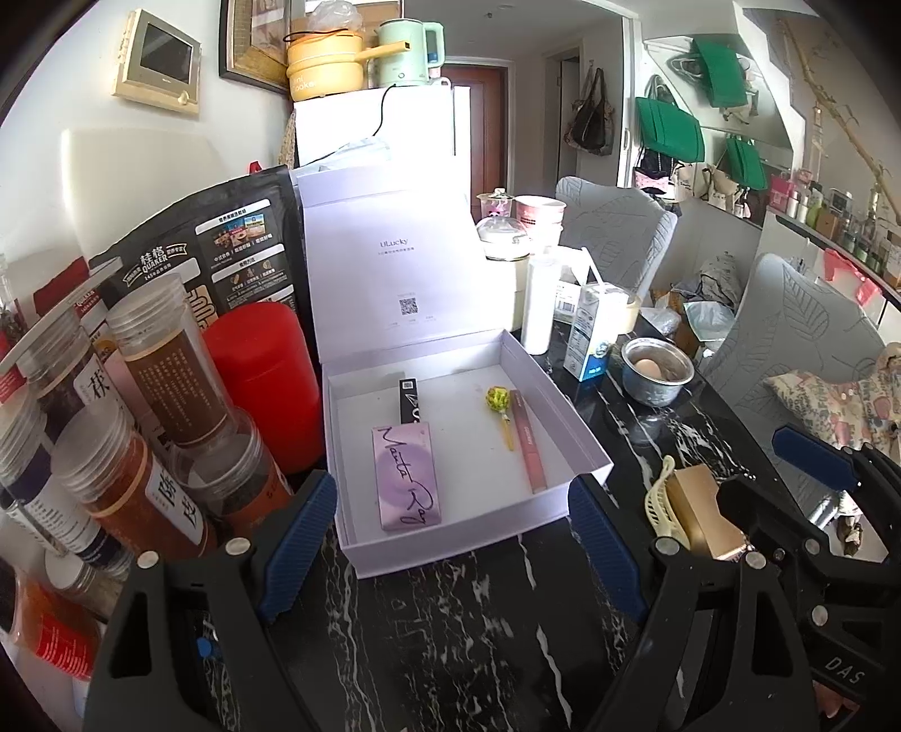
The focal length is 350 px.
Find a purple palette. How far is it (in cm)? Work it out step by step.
Location: (406, 483)
Edges: (376, 480), (434, 472)
Size in the image = sqrt((434 - 376)^2 + (480 - 472)^2) = 59 px
Real size ≈ 5.0 cm
Distance from the camera = focal length * real size / size in the image = 350 * 5.0 / 59 = 29.7 cm
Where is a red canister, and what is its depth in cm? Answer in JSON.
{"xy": [259, 383], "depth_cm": 24.6}
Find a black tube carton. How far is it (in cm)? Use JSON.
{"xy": [410, 400], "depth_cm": 36.3}
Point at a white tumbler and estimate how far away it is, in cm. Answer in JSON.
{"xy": [540, 304], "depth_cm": 42.6}
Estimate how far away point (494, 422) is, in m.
0.372
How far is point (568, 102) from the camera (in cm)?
208.1
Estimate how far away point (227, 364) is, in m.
0.227
